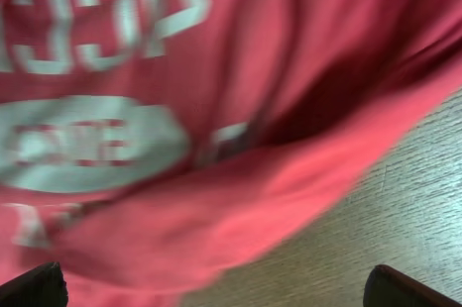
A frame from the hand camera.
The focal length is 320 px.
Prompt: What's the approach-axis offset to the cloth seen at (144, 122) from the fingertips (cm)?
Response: Around 10.1 cm to go.

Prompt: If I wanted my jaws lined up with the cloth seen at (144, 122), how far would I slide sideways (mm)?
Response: Roughly 40 mm left for the cloth seen at (144, 122).

